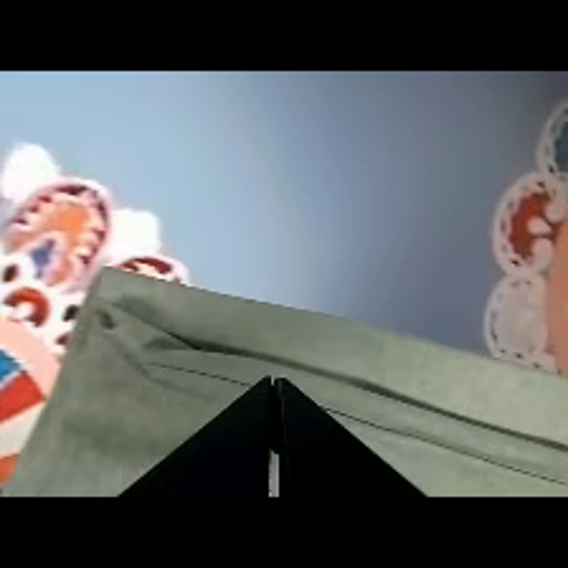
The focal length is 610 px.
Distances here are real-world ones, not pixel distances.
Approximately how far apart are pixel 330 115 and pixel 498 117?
100 mm

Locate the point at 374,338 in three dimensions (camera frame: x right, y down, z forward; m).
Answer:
(0.057, 0.023, 0.317)

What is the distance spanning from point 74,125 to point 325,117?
0.121 m

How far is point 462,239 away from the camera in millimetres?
338

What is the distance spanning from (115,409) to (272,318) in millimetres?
87

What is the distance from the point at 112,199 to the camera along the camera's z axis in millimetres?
279

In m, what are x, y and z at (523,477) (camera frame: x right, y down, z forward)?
(0.144, 0.103, 0.340)

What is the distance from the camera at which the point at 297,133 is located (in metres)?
0.303

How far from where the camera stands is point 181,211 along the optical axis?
0.290 m

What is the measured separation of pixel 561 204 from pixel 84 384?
282 mm

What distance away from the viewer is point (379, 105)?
0.314 m

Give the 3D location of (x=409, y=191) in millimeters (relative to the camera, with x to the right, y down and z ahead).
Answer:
(77, -55, 325)

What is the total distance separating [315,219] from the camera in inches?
12.23

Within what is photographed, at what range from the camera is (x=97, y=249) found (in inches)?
11.02

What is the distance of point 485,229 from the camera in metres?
0.342

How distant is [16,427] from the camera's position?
0.279m

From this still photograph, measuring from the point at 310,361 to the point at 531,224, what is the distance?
15.6 centimetres

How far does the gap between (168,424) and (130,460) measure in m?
0.024
